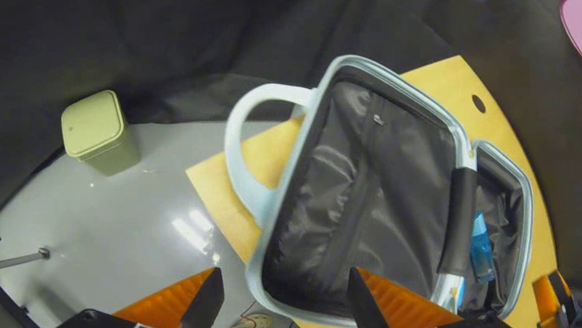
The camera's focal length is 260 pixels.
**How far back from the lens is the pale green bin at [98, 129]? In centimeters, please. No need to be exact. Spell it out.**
Fifty-four centimetres.

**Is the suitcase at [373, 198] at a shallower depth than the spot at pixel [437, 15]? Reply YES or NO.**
YES.

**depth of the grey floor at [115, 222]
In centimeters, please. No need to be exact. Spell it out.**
Seventy-two centimetres.

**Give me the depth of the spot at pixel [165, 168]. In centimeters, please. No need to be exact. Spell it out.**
Eighty-three centimetres.

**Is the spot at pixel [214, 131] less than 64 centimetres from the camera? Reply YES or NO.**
NO.

